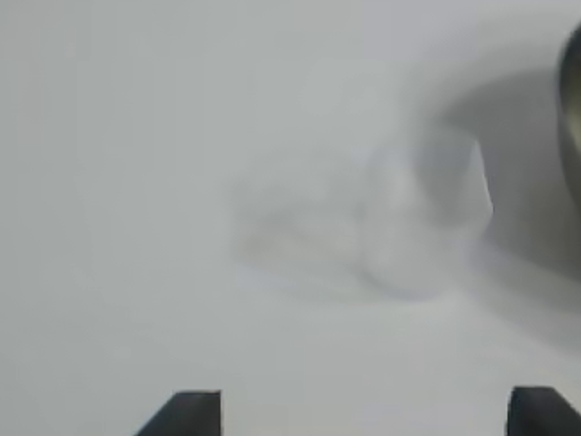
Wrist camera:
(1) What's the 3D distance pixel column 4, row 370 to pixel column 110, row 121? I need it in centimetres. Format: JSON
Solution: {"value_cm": 17.0}
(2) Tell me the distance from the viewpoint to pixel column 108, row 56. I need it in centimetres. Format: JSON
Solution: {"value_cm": 58.6}
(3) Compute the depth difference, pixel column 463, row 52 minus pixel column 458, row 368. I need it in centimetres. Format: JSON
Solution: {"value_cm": 15.1}
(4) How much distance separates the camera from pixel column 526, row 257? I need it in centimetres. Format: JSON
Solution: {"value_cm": 48.6}
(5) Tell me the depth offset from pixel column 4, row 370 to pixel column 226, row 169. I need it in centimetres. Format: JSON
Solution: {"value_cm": 8.8}
